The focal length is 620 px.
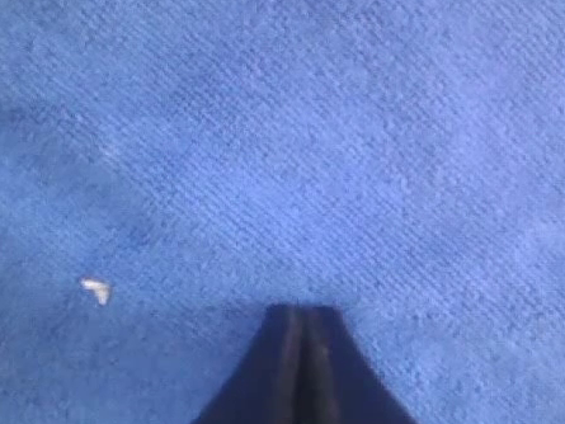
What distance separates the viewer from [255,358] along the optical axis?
9.6cm

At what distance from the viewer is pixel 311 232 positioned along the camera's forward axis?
108 mm

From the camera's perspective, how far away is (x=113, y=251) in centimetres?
10.9

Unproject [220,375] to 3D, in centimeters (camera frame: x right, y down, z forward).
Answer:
(-1.1, 3.0, 11.6)

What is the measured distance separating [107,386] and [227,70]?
6.1 cm

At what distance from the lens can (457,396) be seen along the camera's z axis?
0.381 feet

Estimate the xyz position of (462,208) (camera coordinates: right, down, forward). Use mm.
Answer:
(31, -1, 107)

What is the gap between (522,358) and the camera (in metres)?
0.114

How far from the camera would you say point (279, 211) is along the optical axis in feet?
0.351

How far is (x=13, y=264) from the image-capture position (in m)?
0.110

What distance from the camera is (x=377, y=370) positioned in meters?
0.115

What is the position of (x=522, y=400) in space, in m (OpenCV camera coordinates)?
(0.044, 0.035, 0.116)

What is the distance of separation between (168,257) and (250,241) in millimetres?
15

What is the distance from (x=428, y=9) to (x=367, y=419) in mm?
62

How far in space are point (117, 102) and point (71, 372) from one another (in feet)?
0.163

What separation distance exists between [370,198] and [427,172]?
0.011 m

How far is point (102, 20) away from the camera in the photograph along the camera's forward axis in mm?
99

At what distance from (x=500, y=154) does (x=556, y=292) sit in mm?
27
